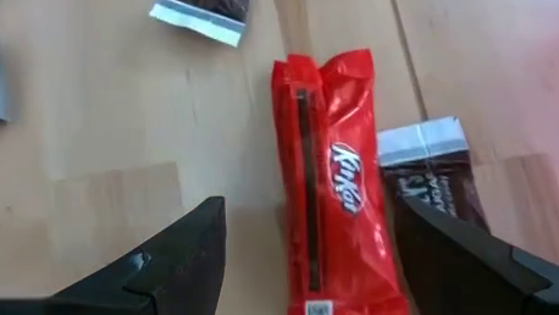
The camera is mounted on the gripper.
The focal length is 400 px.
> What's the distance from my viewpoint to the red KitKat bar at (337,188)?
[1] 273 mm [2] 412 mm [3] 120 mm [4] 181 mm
3
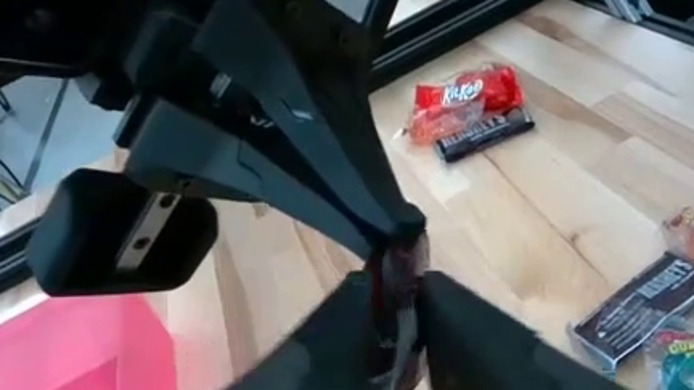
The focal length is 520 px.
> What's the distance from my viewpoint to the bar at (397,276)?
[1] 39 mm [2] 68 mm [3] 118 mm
3
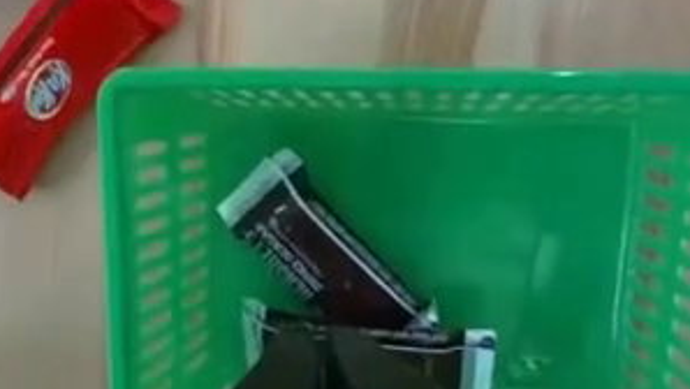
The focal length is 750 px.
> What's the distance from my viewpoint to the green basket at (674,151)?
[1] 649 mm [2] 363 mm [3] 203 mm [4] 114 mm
3
